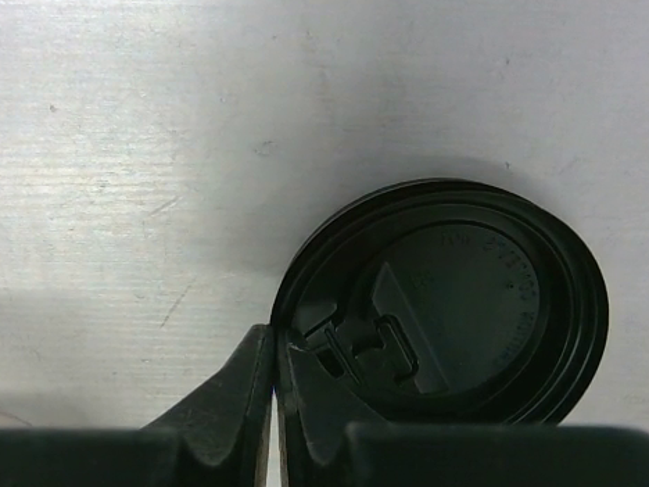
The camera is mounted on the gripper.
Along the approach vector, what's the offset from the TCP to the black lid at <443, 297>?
1.2 centimeters.

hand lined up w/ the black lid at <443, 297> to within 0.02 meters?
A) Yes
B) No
B) No

